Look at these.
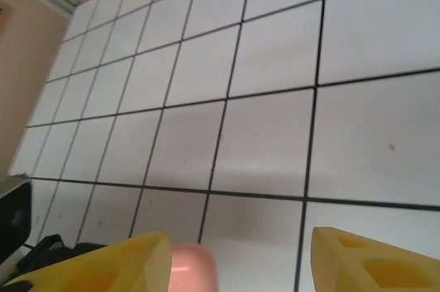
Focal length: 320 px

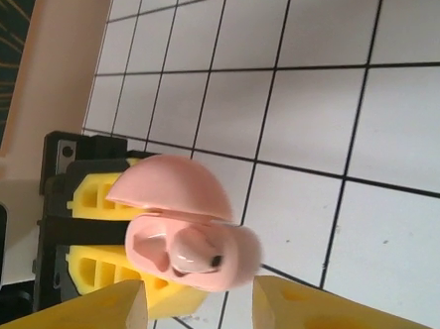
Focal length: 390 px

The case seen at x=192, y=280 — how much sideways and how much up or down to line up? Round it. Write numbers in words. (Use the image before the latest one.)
Left by two centimetres, down by eight centimetres.
